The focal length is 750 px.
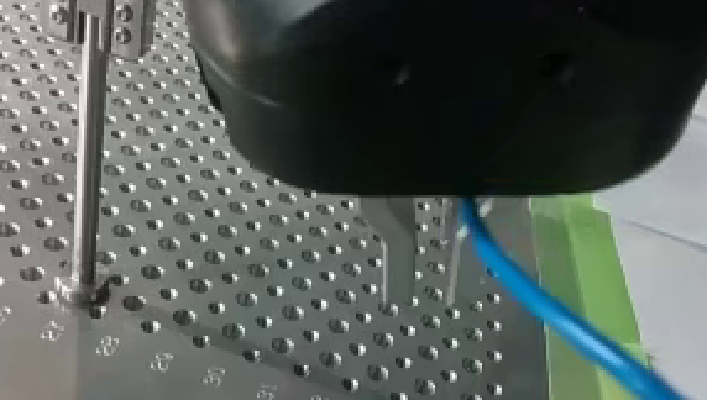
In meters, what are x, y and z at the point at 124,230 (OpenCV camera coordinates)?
(-0.100, 0.014, 0.332)

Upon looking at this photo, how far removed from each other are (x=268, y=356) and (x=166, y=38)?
0.27m

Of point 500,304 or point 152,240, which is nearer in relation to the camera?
point 152,240

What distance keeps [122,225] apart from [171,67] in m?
0.15

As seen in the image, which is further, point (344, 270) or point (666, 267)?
point (666, 267)

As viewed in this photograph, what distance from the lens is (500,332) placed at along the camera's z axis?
13.31 inches

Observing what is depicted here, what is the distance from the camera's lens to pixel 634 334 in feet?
1.19

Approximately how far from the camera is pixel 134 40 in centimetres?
23.0

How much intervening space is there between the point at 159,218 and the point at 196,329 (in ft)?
0.23

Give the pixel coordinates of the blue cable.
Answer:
(604, 359)

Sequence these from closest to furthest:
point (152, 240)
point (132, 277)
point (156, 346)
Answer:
point (156, 346) → point (132, 277) → point (152, 240)

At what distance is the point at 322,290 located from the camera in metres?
0.33

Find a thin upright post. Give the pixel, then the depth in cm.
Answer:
[87, 164], 25.8 cm

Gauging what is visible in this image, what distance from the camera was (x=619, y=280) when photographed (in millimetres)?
399

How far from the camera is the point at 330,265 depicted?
0.34 m

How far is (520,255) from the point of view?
39.3cm

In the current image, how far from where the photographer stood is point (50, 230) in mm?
316

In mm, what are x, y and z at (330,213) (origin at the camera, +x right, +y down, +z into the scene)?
(-12, 7, 380)

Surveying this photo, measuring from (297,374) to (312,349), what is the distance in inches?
0.55
